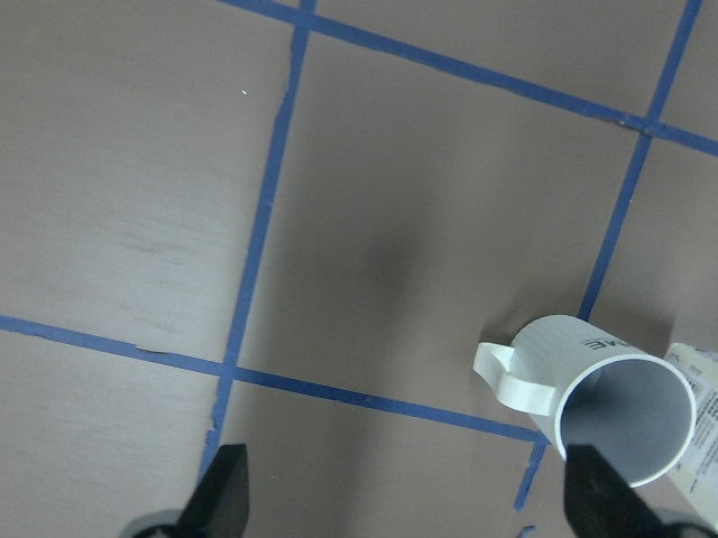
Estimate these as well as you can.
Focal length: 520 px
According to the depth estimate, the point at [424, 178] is 35.2 centimetres from the camera.
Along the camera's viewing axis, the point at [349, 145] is 34.4 centimetres out.
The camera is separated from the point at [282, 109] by 33.6 centimetres.
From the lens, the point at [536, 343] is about 34.5 centimetres away.
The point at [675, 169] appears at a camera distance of 36.5 centimetres.
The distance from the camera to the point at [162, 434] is 37.0 centimetres.
